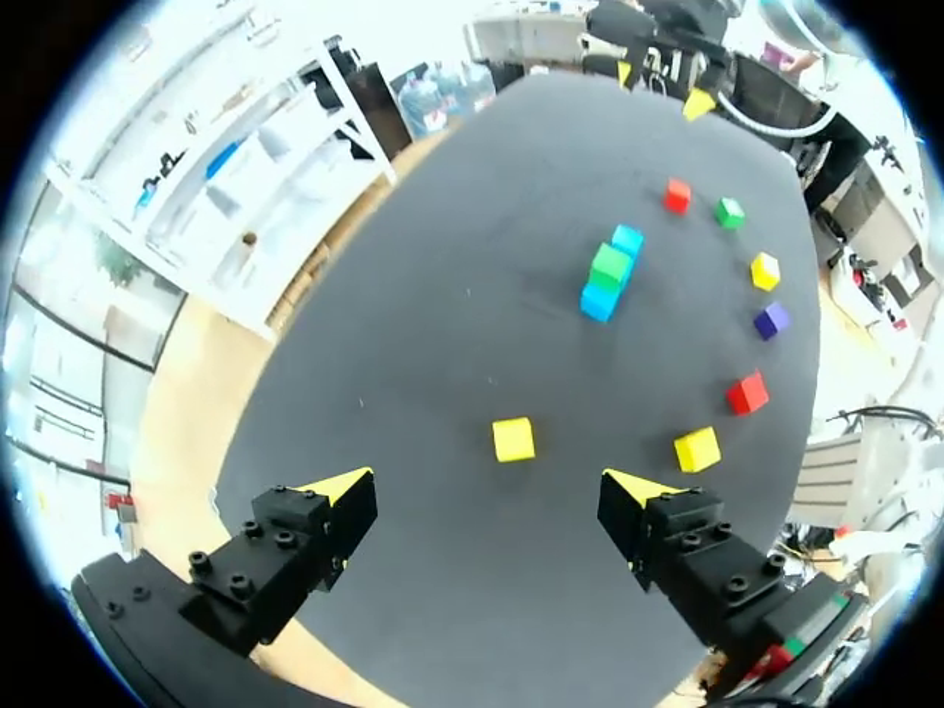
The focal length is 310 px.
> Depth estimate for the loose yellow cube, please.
25.3 cm
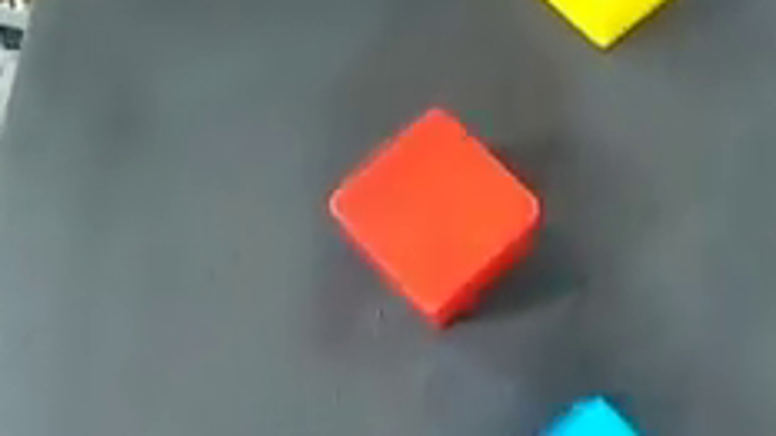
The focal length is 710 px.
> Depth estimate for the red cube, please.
13.2 cm
